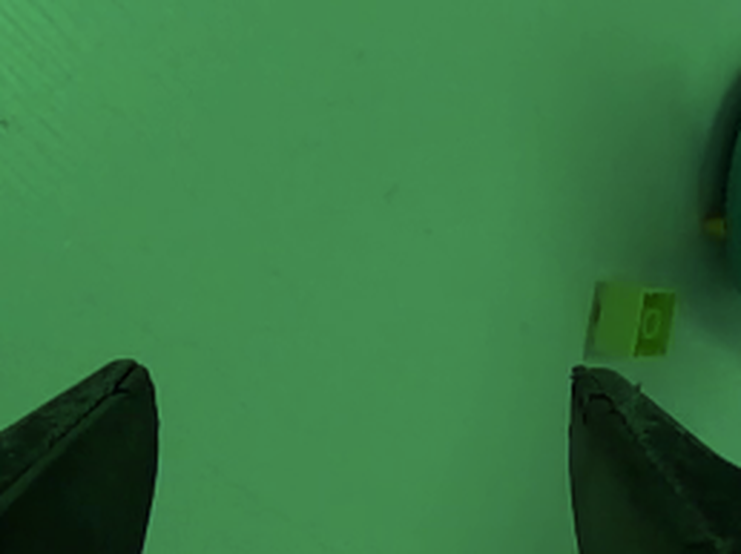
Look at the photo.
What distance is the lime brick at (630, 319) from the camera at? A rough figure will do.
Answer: 480 mm
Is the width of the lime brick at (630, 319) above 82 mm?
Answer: no
